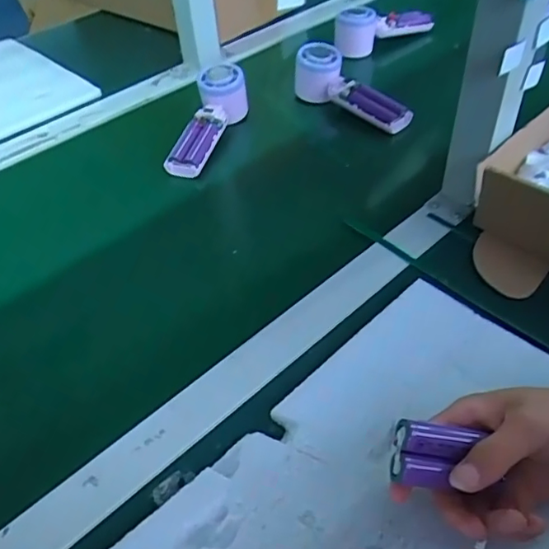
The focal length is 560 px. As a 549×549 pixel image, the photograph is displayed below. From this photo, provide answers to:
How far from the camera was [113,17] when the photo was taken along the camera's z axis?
974 mm

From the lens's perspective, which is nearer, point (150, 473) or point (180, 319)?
point (150, 473)

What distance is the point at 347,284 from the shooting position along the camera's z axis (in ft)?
1.625

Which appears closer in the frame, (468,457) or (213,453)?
(468,457)

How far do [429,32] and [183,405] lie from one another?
0.736m

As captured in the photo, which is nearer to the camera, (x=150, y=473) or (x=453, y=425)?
(x=453, y=425)

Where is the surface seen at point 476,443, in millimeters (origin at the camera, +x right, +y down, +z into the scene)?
(115, 96, 318)

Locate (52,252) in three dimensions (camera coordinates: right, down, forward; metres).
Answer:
(-0.237, -0.023, 0.596)

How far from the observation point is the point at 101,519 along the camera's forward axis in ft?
1.193

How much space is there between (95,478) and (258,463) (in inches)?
4.43

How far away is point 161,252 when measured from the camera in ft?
1.877

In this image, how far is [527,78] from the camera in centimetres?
48.3

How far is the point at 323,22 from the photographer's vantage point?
3.177 ft

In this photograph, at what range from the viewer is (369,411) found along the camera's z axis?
0.402 m

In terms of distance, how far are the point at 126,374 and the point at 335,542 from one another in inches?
15.61

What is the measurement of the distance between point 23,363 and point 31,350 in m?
0.020

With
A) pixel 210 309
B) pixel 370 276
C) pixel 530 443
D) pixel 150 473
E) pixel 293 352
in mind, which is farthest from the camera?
pixel 210 309

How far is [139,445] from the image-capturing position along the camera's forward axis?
395mm

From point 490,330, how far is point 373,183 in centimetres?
88.4

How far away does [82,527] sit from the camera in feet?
1.182

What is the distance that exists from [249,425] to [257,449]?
0.026 metres

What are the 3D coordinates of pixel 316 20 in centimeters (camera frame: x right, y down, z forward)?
(7.1, -43.2, 94.8)

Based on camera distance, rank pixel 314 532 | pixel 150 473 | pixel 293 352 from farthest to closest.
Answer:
pixel 293 352 > pixel 150 473 > pixel 314 532
